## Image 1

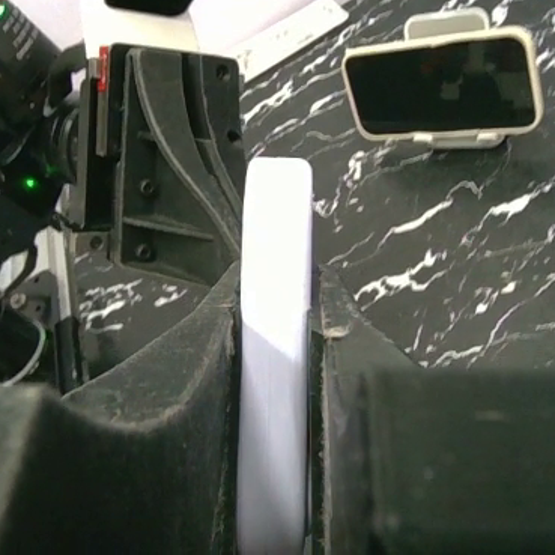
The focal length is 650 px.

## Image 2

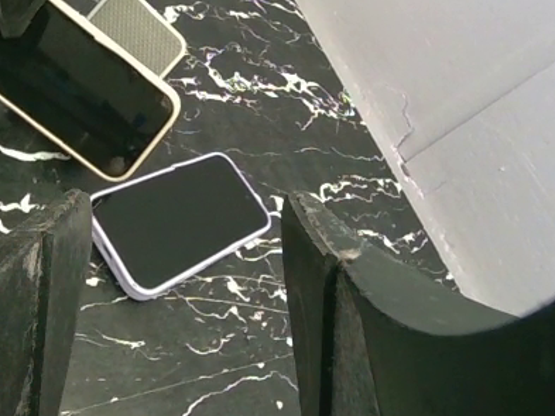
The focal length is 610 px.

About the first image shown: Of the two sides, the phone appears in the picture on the right.
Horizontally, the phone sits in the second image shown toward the left.
